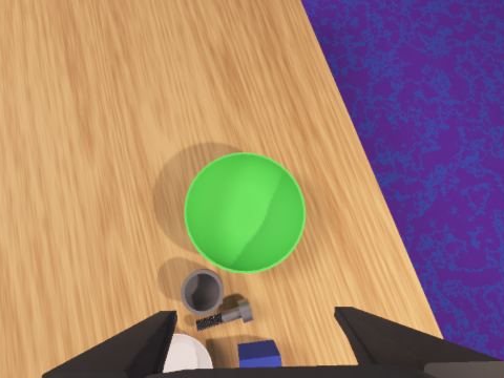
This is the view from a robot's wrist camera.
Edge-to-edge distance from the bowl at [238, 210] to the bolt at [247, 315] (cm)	5
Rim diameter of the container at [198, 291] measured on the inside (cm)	5
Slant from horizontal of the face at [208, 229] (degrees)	43
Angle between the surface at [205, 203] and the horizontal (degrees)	45
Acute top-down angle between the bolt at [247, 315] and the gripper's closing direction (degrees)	15
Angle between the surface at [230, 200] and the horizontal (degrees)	3
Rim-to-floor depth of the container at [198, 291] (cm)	4
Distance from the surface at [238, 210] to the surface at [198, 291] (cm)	14
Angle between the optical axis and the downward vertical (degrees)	13
